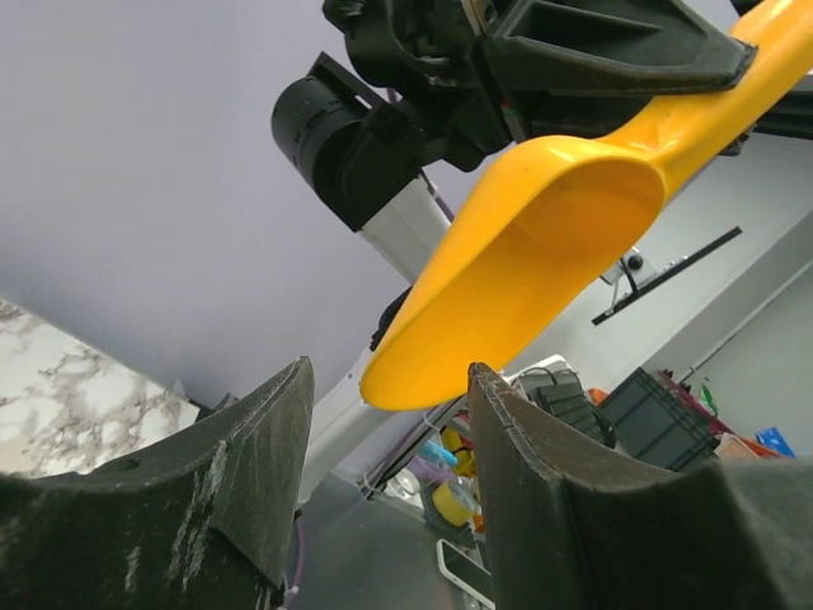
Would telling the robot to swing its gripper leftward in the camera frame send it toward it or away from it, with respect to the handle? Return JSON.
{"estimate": "away from it"}
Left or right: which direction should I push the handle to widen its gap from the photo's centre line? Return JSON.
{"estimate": "right"}
